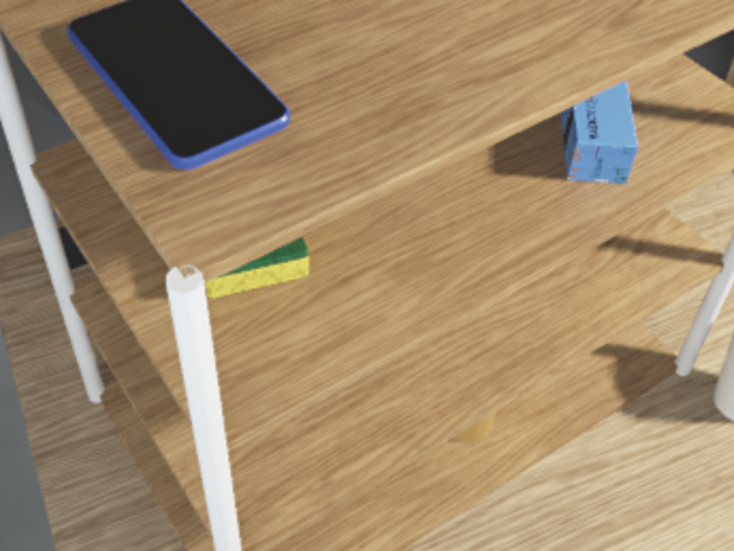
### Seen from the camera, which is farther off, the spot at pixel (x=572, y=387) or the phone located at (x=178, y=77)?
The spot at pixel (x=572, y=387)

### Seen from the camera, which is farther off, the spot at pixel (x=240, y=197) or the spot at pixel (x=432, y=473)?
The spot at pixel (x=432, y=473)

### Seen from the camera, which is farther off, the spot at pixel (x=380, y=490) or the spot at pixel (x=16, y=16)?
The spot at pixel (x=380, y=490)

### Seen from the camera, which is farther off, the spot at pixel (x=323, y=549) or the spot at pixel (x=301, y=216)?
The spot at pixel (x=323, y=549)

### Measure how far the phone located at (x=178, y=77) and the spot at pixel (x=16, y=16) are from each other. Give it in cm.
About 12.7 cm

